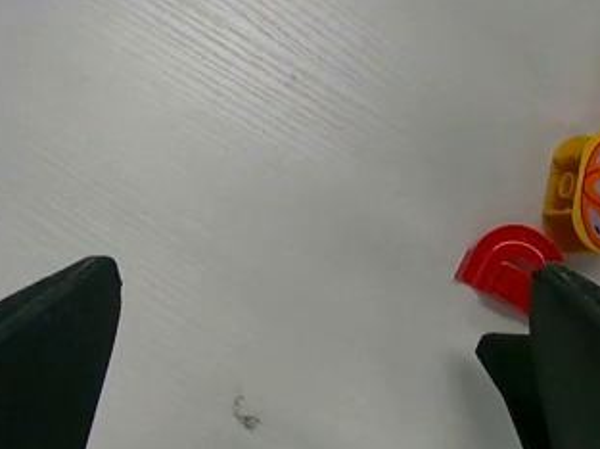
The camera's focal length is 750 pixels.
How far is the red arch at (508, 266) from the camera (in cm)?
38.5
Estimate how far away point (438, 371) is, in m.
0.372
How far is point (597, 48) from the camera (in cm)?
40.7
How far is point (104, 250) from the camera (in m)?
0.341
